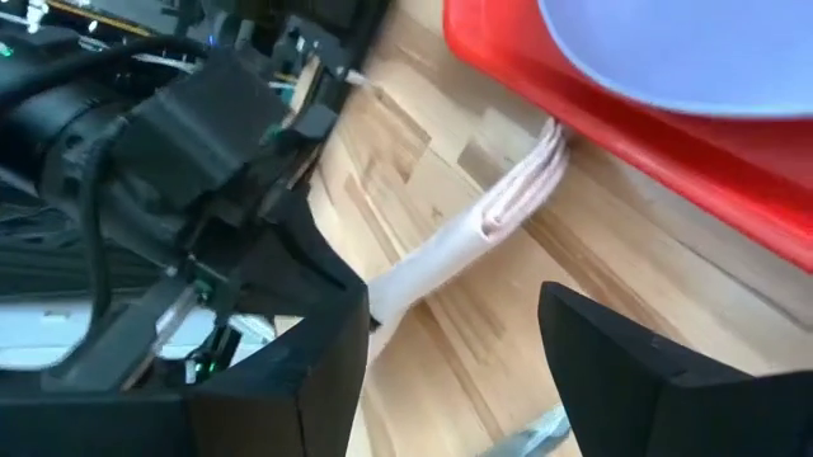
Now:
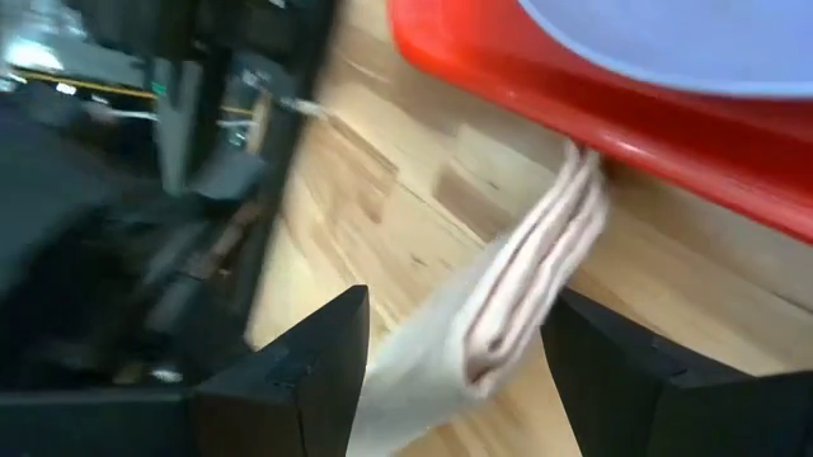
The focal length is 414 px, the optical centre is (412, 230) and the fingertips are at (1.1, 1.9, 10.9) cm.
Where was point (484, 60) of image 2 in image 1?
[514, 60]
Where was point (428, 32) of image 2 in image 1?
[473, 31]
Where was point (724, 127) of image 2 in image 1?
[670, 131]
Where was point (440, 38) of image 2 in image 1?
[481, 37]
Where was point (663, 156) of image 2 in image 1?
[633, 149]
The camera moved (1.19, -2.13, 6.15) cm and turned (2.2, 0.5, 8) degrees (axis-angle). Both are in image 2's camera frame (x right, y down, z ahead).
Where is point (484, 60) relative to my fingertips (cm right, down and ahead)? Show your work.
Same point in image 1: (514, 60)
Lens distortion: small
Without the rotation = (514, 60) rotated by (-2.2, -0.5, -8) degrees = (486, 67)
Shift in y = 67 - 60 = 7 px, too small to triangulate
Depth by eye ~ 20.2 cm
Right of the camera = (x - centre x) * depth / focal length = (484 - 412) * 20.2 / 414 = 3.5 cm
Down from the camera = (y - centre y) * depth / focal length = (60 - 230) * 20.2 / 414 = -8.3 cm
From the fingertips = (right, down, depth) - fingertips = (3.5, -8.3, 20.2) - (1.1, 1.9, 10.9) = (2.4, -10.2, 9.3) cm
Is that point where the fingertips would close? no
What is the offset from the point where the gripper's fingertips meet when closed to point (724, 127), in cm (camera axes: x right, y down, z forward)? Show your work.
Same point in image 1: (670, 131)
Lens distortion: small
Without the rotation = (670, 131) rotated by (-2.2, -0.5, -8) degrees = (648, 114)
Shift in x = 648 - 724 = -76 px
Pixels from centre = 648 - 412 = 236 px
Depth = (focal length * move right - pixels from centre * move ahead) / shift = (414 * 1.19 - 236 * 6.15) / (-76) = (492.66 - 1451.4) / (-76) = -958.74 / (-76) = 12.6 cm
Right of the camera = (x - centre x) * depth / focal length = (724 - 412) * 12.6 / 414 = 9.5 cm
Down from the camera = (y - centre y) * depth / focal length = (127 - 230) * 12.6 / 414 = -3.1 cm
From the fingertips = (right, down, depth) - fingertips = (9.5, -3.1, 12.6) - (1.1, 1.9, 10.9) = (8.4, -5.0, 1.7) cm
Is that point where the fingertips would close? no
